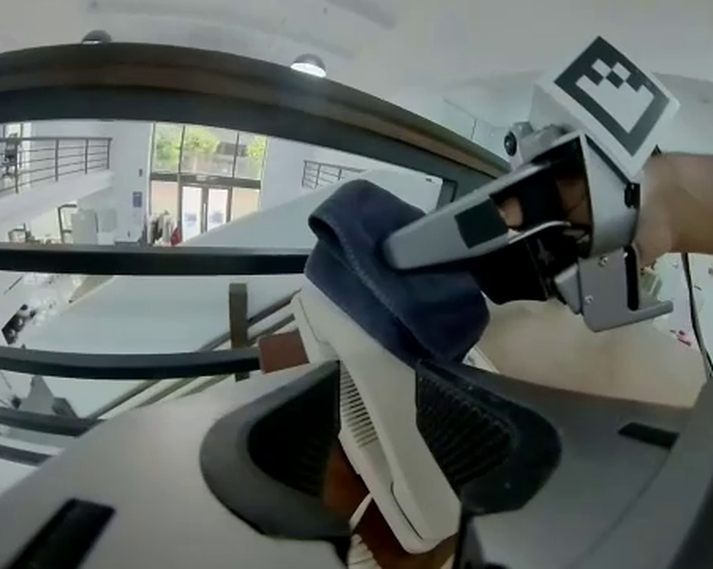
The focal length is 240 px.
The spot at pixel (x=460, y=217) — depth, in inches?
~4.2in
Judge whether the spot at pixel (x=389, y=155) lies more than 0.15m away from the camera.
Yep
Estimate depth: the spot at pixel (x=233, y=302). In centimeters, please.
~195.8cm
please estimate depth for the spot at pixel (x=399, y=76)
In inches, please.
~135.9in
